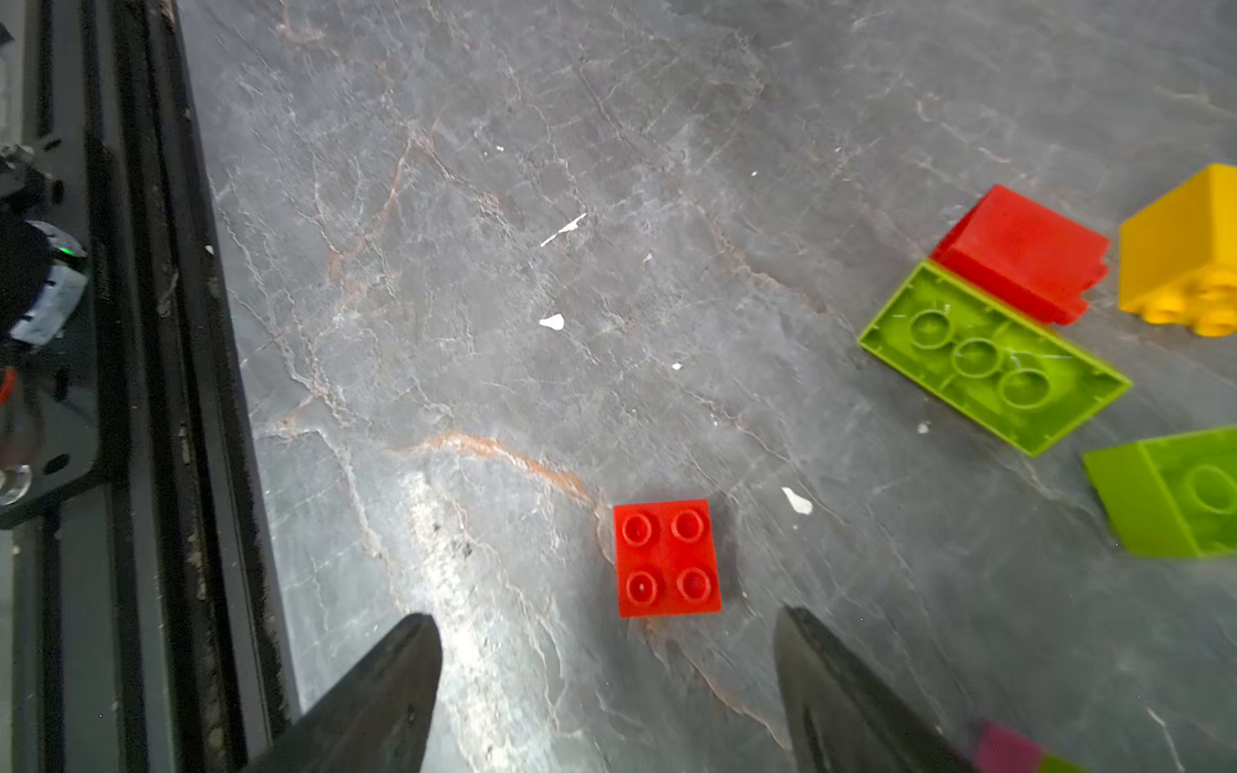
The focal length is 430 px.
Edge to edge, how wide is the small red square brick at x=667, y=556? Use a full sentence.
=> To grasp the small red square brick at x=667, y=556, the gripper must open about 1.3 inches.
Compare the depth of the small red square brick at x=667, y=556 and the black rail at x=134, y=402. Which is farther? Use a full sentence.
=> Of the small red square brick at x=667, y=556 and the black rail at x=134, y=402, the one sitting further away is the black rail.
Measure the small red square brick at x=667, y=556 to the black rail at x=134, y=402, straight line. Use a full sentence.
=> A straight line from the small red square brick at x=667, y=556 to the black rail at x=134, y=402 would be 9.4 inches long.
